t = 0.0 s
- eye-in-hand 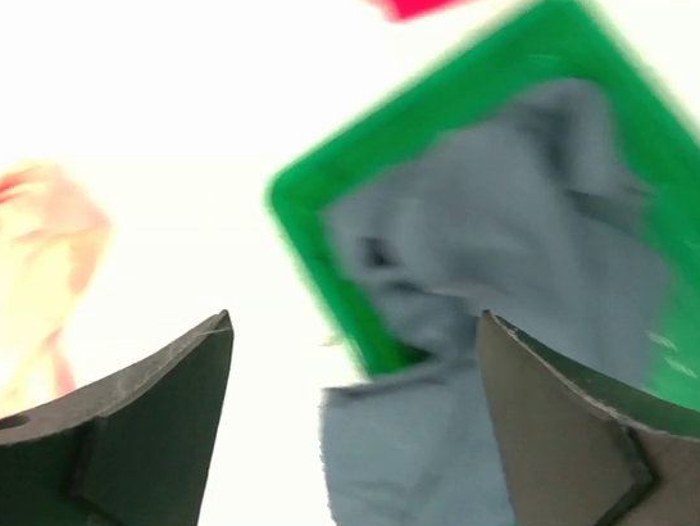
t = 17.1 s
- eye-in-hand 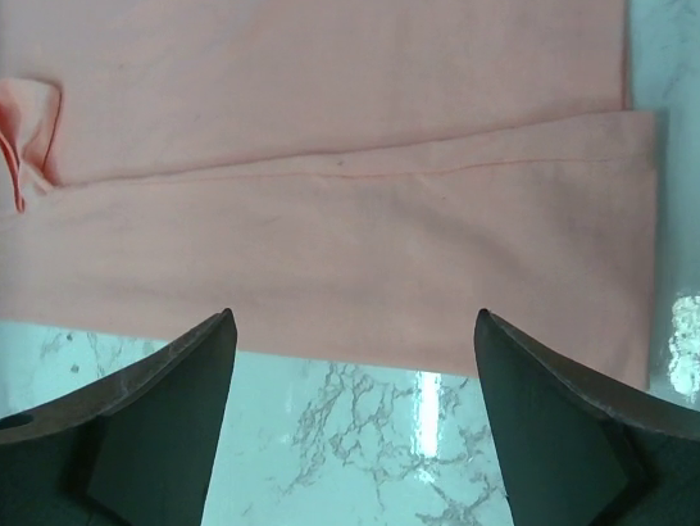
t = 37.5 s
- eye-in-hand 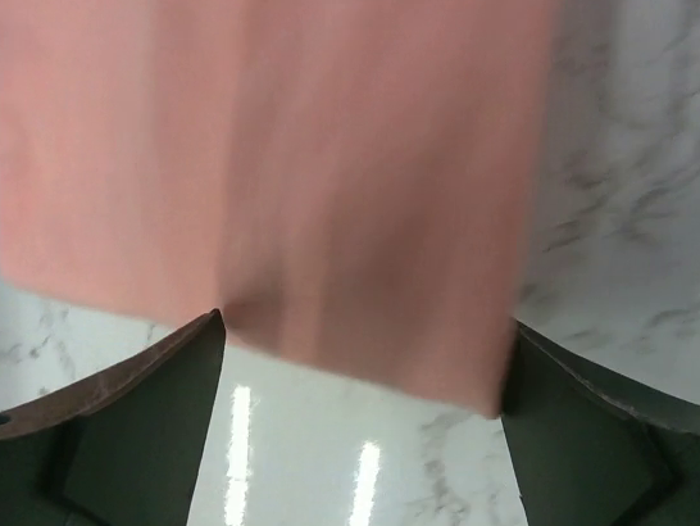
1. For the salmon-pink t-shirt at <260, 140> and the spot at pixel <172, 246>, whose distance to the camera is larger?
The spot at pixel <172, 246>
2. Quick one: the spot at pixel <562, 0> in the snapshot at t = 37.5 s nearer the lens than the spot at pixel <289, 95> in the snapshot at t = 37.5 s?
Yes
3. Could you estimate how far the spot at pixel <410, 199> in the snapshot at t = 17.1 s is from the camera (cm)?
About 25.1 centimetres
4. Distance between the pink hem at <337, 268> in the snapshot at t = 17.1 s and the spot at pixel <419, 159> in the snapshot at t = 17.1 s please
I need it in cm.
About 7.3 centimetres
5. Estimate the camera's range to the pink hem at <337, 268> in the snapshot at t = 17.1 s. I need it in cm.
About 27.4 centimetres
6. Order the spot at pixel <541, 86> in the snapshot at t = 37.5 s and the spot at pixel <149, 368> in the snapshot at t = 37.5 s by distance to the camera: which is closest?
The spot at pixel <149, 368> in the snapshot at t = 37.5 s
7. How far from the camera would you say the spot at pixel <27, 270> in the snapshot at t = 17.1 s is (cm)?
About 43.0 centimetres
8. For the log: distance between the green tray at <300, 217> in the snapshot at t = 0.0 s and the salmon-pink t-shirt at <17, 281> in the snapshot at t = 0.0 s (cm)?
About 28.0 centimetres
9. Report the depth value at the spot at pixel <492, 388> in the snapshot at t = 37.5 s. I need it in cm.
About 14.3 centimetres
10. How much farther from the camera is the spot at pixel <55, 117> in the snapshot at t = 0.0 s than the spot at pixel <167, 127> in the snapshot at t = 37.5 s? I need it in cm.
27.4 centimetres
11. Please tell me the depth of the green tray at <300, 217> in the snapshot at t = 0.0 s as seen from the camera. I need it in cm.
About 34.5 centimetres
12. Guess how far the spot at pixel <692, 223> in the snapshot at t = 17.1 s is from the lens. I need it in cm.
About 19.2 centimetres
